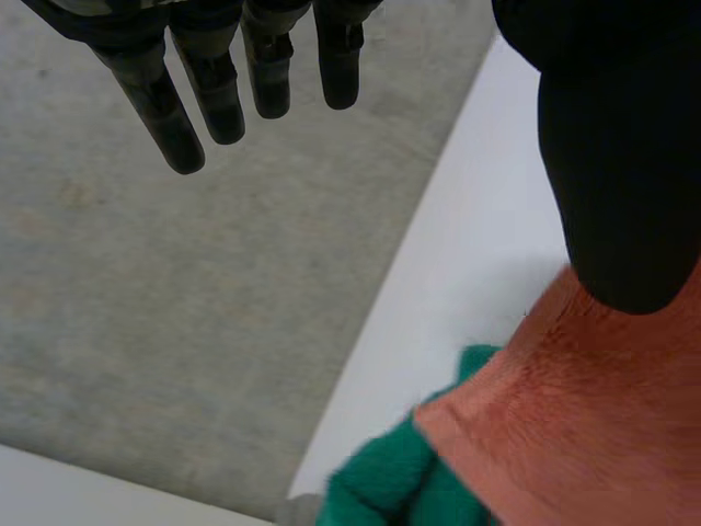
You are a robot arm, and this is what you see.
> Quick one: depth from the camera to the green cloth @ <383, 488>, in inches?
8.2 in
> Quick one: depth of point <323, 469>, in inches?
20.6 in
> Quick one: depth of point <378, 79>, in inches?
23.0 in
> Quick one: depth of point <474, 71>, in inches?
24.1 in
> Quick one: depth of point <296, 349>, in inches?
23.6 in
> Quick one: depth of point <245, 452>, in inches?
23.6 in
